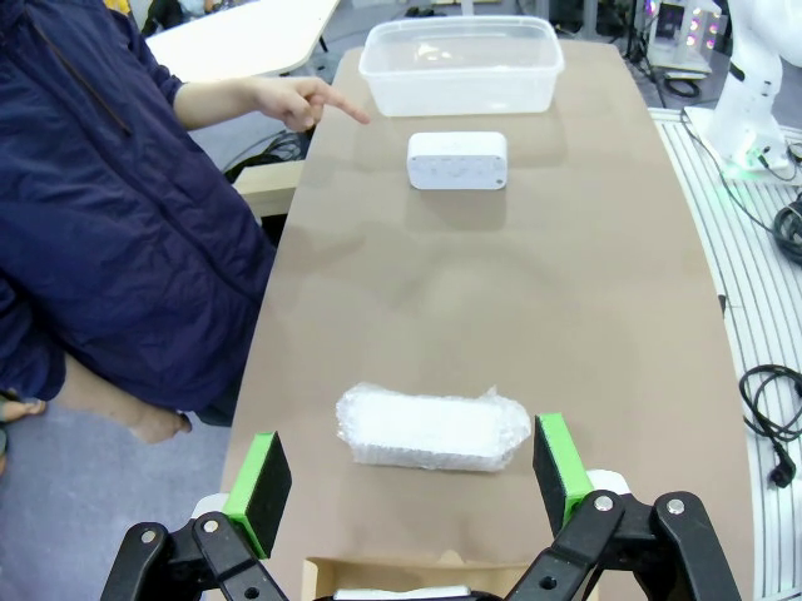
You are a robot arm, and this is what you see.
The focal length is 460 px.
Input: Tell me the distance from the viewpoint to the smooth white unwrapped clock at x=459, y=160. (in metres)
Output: 0.579 m
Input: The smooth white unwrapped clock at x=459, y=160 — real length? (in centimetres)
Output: 13.4 cm
